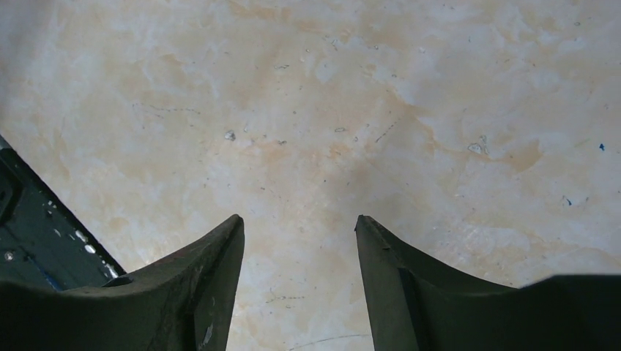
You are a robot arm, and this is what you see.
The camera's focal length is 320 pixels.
Operator: How far away does the spot at (254,194) sit from the point where this was shot in cm? Digits only.
Robot: 24.1
Operator: Using depth, how far is the spot at (159,210) from the spot at (360,151) in cm? Digits only.
Robot: 17.8
Operator: Between the spot at (469,140) and the spot at (562,169), what's the distance in cm? Digits only.
Robot: 5.3
Operator: Distance from camera to the spot at (592,194): does it exceed 7.5 cm? Return a boolean.
Robot: True
Operator: In three-dimensional space, how far apart are the spot at (504,183) and the spot at (592,194) in cm? Digits only.
Robot: 4.5
Operator: The spot at (159,210) further away than the spot at (360,151)? Return a boolean.
Robot: True
Operator: In this picture, how far from the camera is the spot at (504,183) in cm? Digits only.
Robot: 19.0
Operator: Is the spot at (469,140) less than 30 cm from the camera? Return a boolean.
Robot: True
